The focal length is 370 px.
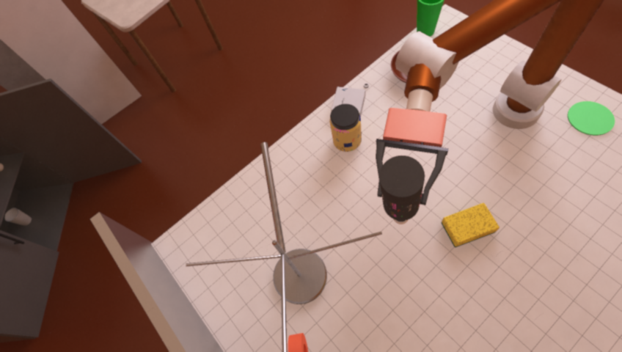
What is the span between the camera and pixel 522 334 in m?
0.662

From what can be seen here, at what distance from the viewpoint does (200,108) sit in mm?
2013

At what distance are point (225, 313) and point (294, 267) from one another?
19.2cm

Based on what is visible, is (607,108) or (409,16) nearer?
(607,108)

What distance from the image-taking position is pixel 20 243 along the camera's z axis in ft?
4.917

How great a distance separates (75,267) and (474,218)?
171.4 centimetres

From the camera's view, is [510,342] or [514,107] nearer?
[510,342]

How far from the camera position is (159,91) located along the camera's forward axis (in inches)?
83.40

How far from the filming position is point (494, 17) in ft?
1.985

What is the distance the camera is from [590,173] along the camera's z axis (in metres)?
0.778

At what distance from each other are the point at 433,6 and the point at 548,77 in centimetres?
33.7

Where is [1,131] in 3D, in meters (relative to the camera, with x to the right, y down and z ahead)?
(-1.261, -0.181, 1.504)

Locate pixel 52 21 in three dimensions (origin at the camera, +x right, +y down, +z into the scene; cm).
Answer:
(-111.7, -66.7, 159.7)

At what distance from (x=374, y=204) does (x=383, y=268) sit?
14.0cm

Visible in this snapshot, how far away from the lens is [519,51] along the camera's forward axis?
37.46 inches

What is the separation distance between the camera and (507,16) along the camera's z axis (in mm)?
600

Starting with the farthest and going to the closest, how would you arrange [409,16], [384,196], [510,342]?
[409,16], [510,342], [384,196]

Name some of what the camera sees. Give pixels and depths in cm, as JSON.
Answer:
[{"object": "jar", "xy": [345, 127], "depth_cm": 79.8}, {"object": "sponge", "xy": [469, 224], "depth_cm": 73.7}, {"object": "coaster", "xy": [590, 118], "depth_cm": 83.2}, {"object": "bottle", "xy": [401, 187], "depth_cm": 49.3}]
